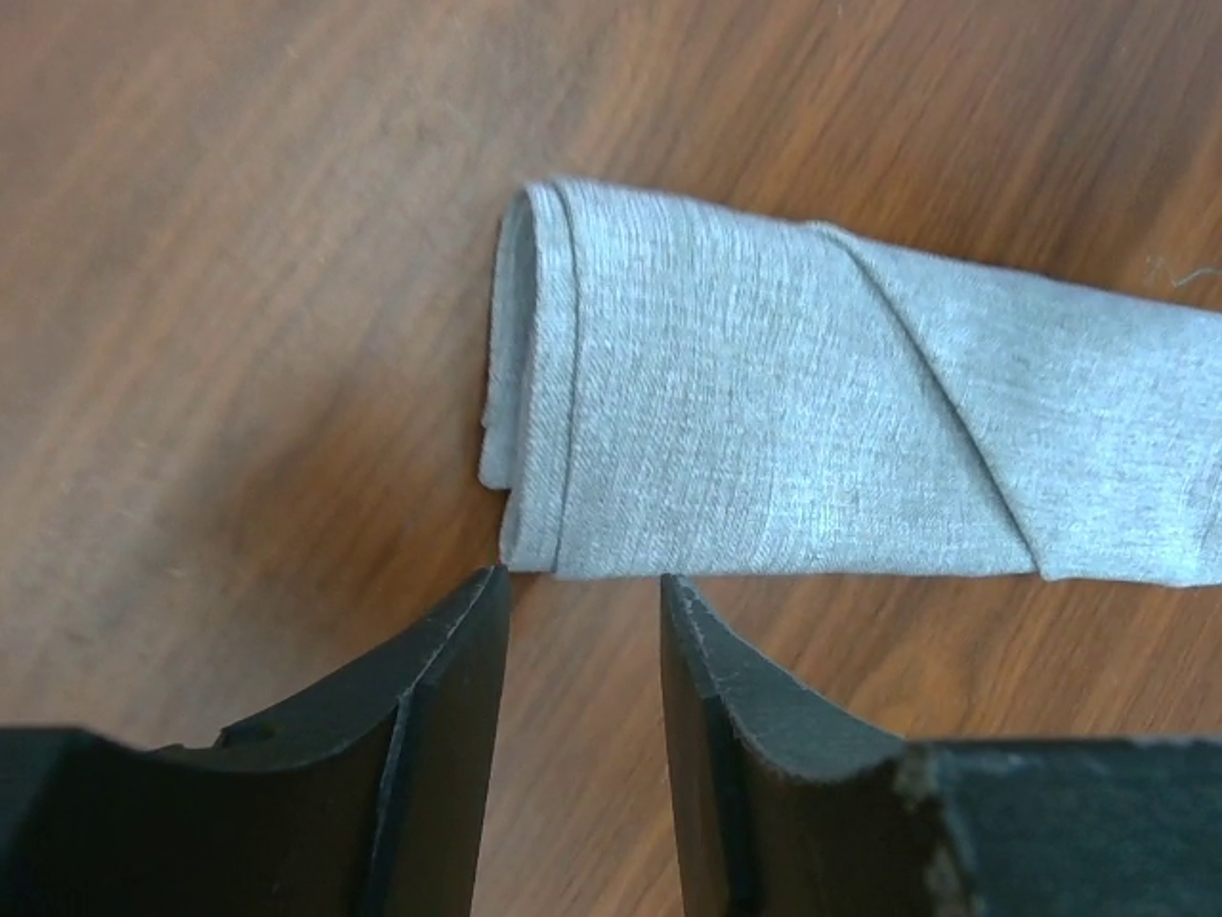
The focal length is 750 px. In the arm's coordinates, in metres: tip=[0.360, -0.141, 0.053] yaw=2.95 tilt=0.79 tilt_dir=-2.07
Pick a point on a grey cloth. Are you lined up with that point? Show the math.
Grey cloth: pixel (732, 392)
Going straight down, the gripper lands at: (559, 565)
Offset right in the image ≈ 0.039 m
Offset up in the image ≈ 0.038 m
Image right, in the arm's axes = (cos(yaw), sin(yaw)) = (cos(2.95), sin(2.95)) = (-0.982, 0.190)
Image up, in the arm's axes = (-sin(yaw), cos(yaw)) = (-0.190, -0.982)
Move = offset right * image right + offset up * image up = 0.039 * (-0.982, 0.190) + 0.038 * (-0.190, -0.982) = (-0.046, -0.030) m
New position = tip + move = (0.360, -0.141) + (-0.046, -0.030) = (0.314, -0.171) m
Length of the move = sqrt((-0.046)^2 + (-0.030)^2) = 0.055 m
Lined up (within 0.02 m)? 0.055 >= 0.02, so no
